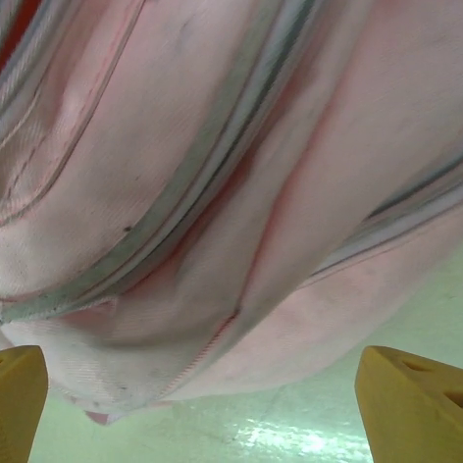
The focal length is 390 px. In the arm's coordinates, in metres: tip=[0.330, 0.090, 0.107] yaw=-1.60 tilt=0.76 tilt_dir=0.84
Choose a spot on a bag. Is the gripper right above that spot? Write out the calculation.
Bag: at (180, 192)
Spot straight below the gripper: (219, 356)
Error right in the picture ≈ -0.001 m
Error up in the picture ≈ 0.041 m
Picture right, in the arm's axes = (cos(yaw), sin(yaw)) = (cos(-1.60), sin(-1.60)) = (-0.029, -1.000)
Picture up, in the arm's axes = (-sin(yaw), cos(yaw)) = (1.000, -0.029)
Move = error right × picture right + error up × picture up = -0.001 × (-0.029, -1.000) + 0.041 × (1.000, -0.029) = (0.041, 0.000) m
Goal = tip + move = (0.330, 0.090) + (0.041, 0.000) = (0.371, 0.090) m
Length of the move = √(0.041² + 0.000²) = 0.041 m
Lined up (within 0.02 m)? 0.041 ≥ 0.02, so no
